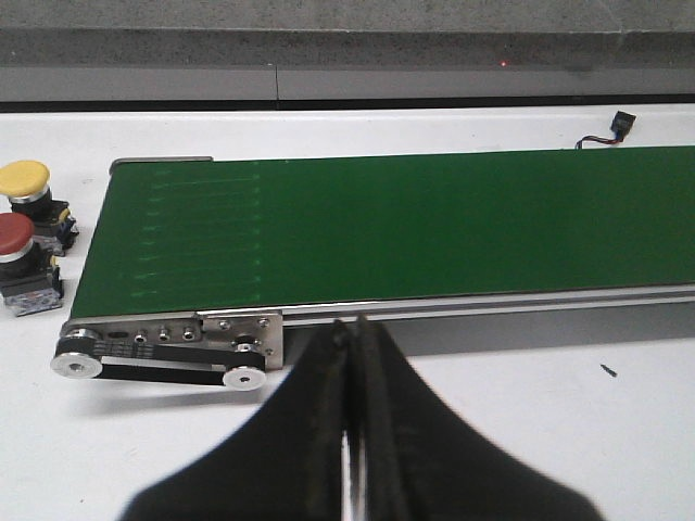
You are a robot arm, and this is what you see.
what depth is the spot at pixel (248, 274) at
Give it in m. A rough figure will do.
0.35
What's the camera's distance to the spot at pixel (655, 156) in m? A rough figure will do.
0.47
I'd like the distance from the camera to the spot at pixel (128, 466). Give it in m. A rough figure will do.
0.33
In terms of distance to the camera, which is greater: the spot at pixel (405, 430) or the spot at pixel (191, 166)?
spot at pixel (191, 166)
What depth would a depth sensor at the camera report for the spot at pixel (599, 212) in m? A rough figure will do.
0.41
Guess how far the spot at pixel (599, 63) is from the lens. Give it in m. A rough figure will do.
0.60
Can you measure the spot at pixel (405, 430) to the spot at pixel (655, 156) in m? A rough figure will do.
0.49
